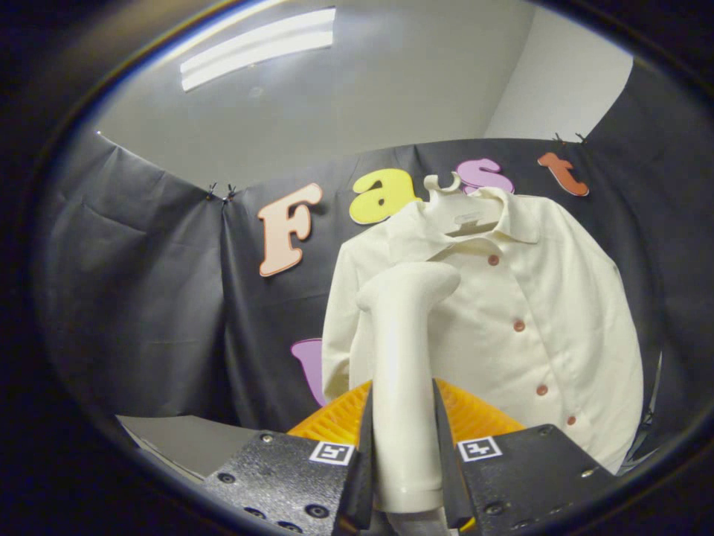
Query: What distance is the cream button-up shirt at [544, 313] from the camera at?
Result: It's about 23.1cm away.
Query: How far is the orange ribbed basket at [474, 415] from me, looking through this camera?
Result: That's 8.1cm.
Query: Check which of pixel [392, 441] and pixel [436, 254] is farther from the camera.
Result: The farther one is pixel [436, 254].
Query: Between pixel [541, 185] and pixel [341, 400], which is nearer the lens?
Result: Looks like pixel [341, 400].
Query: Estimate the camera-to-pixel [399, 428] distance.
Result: That's 8.5cm.
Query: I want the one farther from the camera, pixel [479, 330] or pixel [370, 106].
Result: Pixel [370, 106] sits farther back.
